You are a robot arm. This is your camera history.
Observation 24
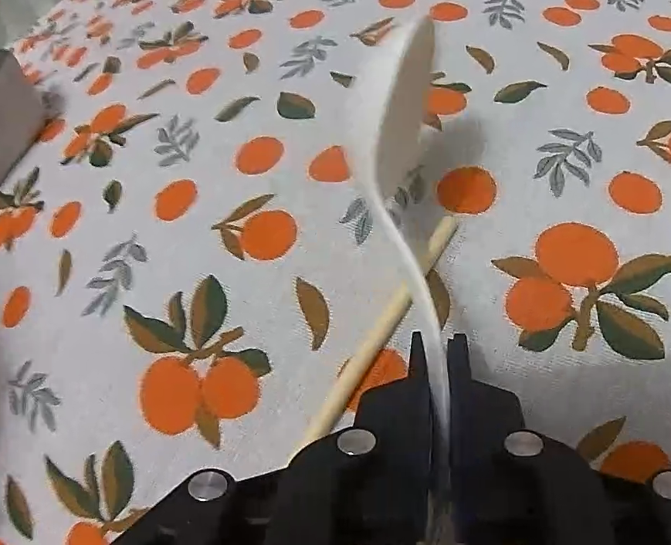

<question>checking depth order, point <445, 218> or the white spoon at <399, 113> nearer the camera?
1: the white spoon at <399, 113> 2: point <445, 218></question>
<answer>1</answer>
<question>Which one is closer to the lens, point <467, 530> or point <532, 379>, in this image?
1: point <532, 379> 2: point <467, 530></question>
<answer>2</answer>
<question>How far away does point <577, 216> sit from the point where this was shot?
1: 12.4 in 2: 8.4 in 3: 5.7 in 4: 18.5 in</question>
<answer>3</answer>
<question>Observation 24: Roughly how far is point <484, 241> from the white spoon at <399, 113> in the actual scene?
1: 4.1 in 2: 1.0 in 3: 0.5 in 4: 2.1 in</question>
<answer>4</answer>
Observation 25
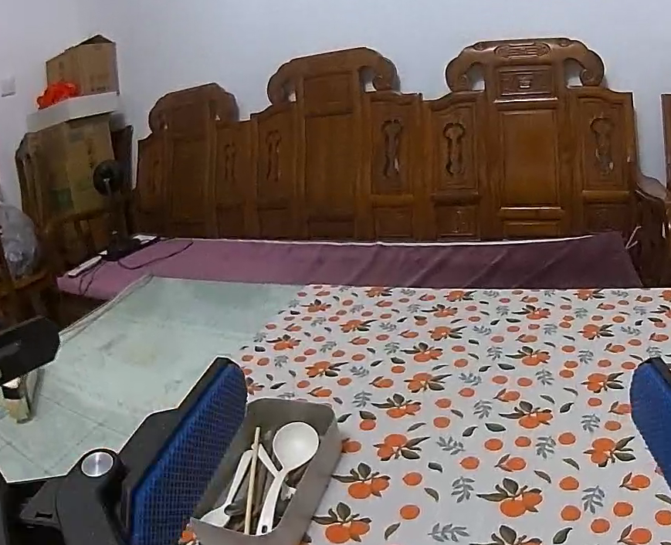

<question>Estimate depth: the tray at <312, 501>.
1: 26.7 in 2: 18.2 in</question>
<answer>2</answer>
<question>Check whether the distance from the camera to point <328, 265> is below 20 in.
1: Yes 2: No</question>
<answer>2</answer>
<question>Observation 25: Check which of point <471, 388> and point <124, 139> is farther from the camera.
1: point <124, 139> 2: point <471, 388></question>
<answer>1</answer>
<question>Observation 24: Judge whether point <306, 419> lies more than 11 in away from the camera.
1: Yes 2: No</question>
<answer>2</answer>
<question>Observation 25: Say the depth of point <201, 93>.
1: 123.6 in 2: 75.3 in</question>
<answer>2</answer>
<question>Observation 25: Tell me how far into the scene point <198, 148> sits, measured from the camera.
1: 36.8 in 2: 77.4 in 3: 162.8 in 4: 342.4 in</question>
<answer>2</answer>
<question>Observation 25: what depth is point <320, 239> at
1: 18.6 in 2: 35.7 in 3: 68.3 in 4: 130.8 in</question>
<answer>3</answer>
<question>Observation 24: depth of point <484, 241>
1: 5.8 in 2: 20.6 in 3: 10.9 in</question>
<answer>1</answer>
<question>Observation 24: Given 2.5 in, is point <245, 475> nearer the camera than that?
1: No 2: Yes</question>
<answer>1</answer>
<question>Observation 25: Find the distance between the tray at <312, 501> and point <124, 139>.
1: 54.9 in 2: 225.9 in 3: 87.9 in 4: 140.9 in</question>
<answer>3</answer>
